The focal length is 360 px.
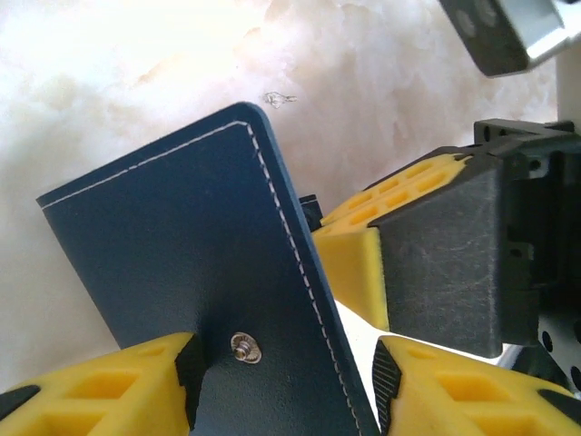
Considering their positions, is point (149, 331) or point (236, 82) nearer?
point (149, 331)

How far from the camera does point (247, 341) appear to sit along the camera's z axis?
0.084 metres

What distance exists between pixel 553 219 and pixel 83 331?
147mm

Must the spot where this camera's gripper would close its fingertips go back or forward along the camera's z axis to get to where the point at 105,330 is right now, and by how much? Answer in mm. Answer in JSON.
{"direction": "forward", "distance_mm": 25}

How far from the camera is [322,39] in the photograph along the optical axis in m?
0.169

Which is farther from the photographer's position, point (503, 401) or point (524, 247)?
point (524, 247)

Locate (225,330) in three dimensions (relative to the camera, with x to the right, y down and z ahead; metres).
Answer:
(-0.014, 0.026, 0.086)

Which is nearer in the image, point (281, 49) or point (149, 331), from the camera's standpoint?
point (149, 331)

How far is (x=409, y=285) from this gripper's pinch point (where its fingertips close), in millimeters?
41

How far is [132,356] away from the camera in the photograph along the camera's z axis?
0.076 metres

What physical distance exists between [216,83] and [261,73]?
0.072 feet

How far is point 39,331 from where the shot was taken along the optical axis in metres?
0.109

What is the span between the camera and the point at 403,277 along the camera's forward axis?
10.5cm

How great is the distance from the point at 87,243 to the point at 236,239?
0.050m

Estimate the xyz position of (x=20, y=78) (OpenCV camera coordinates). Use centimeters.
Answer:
(-8.1, -4.4, 10.8)

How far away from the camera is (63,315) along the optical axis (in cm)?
11.2

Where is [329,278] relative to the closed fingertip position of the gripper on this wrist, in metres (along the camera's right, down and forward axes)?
(0.015, -0.015, 0.030)

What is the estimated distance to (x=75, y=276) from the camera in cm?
11.5

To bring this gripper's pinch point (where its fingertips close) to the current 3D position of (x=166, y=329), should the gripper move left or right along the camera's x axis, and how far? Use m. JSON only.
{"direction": "left", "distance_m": 0.033}

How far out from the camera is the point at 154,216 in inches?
3.28

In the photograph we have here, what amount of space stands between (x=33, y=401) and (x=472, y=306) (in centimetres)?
10.7

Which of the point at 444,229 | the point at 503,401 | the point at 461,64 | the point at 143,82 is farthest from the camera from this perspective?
the point at 461,64

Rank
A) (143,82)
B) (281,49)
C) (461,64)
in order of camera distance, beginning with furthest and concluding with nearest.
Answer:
(461,64)
(281,49)
(143,82)

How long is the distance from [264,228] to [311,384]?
1.49 inches

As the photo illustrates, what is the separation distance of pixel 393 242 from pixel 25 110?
4.65 inches

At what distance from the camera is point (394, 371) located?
78mm

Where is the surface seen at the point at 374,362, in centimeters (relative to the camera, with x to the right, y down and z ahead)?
(2.4, 3.8, 9.5)
